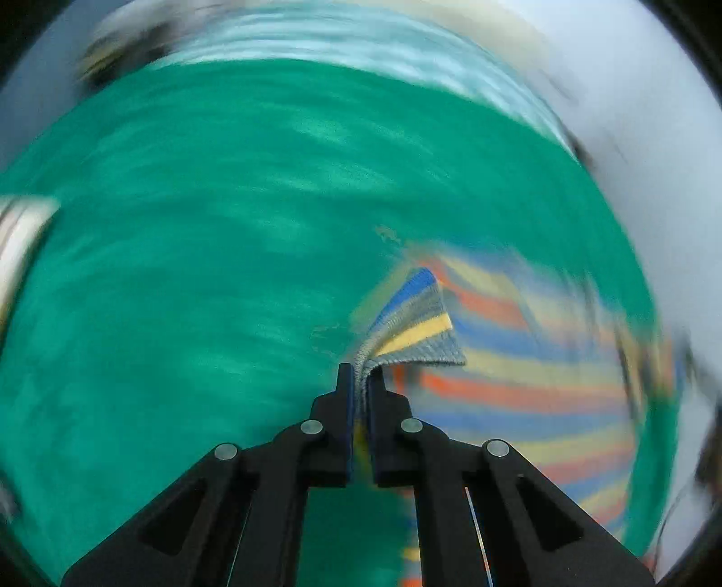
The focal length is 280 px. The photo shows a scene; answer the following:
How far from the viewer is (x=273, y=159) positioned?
11.25 inches

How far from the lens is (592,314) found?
0.26 m

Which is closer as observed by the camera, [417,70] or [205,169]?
[205,169]

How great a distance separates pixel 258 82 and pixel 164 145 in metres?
0.27

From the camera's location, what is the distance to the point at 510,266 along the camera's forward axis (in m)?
0.27

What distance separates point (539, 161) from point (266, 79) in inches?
24.49

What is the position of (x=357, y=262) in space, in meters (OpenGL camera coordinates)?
(0.002, 0.030, -0.226)

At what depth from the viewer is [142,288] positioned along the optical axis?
0.17 m

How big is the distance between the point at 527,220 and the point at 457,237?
152mm

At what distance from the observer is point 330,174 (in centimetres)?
28.0

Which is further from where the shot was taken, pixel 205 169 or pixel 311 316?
pixel 205 169

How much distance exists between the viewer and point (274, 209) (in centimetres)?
24.0

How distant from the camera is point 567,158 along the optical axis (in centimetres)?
59.1

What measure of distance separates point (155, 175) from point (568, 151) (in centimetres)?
112.5

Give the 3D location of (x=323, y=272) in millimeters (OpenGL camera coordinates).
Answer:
(-25, 20, -215)

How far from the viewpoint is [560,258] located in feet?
0.98

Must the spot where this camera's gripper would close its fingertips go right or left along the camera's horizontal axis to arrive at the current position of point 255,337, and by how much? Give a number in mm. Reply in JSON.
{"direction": "left", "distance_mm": 68}

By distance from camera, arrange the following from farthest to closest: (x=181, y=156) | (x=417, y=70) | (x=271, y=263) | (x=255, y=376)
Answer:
(x=417, y=70), (x=181, y=156), (x=271, y=263), (x=255, y=376)

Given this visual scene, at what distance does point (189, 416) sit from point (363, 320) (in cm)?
14.0

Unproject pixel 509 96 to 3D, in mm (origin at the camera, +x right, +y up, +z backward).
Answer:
(578, 758, -717)

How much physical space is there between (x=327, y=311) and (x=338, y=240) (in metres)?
0.07

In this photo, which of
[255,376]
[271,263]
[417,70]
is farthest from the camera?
[417,70]

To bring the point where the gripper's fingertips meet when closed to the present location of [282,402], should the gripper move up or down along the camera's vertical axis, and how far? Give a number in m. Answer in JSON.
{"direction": "down", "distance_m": 0.031}

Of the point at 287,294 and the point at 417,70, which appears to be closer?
the point at 287,294

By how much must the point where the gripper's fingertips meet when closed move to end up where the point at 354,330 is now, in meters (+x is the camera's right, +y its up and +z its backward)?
(0.000, 0.012, -0.066)

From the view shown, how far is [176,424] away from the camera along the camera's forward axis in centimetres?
13.8

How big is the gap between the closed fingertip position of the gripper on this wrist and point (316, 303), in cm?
8.2
